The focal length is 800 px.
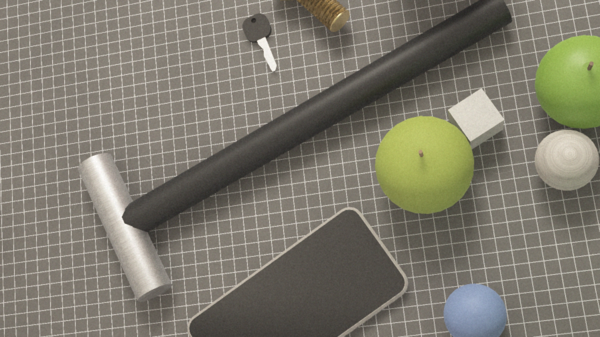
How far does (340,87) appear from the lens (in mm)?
557

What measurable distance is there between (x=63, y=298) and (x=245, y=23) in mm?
248

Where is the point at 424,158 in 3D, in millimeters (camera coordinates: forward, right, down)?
(500, 78, -6)

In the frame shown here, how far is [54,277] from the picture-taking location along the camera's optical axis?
0.601 meters

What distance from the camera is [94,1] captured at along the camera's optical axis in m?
0.641

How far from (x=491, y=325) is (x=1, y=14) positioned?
45.8 centimetres

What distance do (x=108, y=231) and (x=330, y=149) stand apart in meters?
0.170

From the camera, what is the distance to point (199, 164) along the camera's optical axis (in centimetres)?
57.2

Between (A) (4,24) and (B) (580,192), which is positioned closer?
(B) (580,192)

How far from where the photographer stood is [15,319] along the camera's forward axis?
1.970ft

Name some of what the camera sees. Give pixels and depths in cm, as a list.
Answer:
- cube (476,118): 53.1 cm
- key (260,35): 60.1 cm
- ball (566,160): 50.1 cm

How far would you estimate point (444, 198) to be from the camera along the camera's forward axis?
50.7 cm

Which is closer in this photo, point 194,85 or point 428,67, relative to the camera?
point 428,67

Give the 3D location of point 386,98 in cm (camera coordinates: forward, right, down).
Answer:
(57.5, 6.2, -5.0)

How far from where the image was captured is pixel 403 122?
52.3cm

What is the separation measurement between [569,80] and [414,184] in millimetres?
116

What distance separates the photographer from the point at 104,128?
2.024 ft

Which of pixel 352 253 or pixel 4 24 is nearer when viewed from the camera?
pixel 352 253
